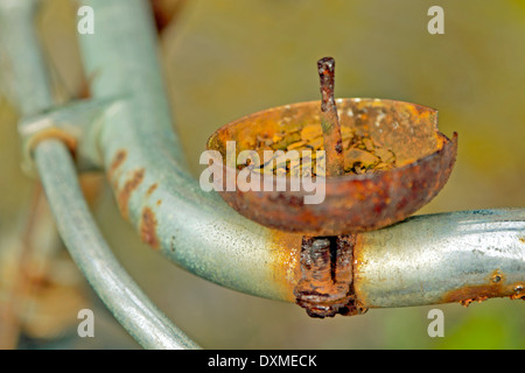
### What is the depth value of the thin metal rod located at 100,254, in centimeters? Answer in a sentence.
The thin metal rod located at 100,254 lies at roughly 31.7 centimeters from the camera.

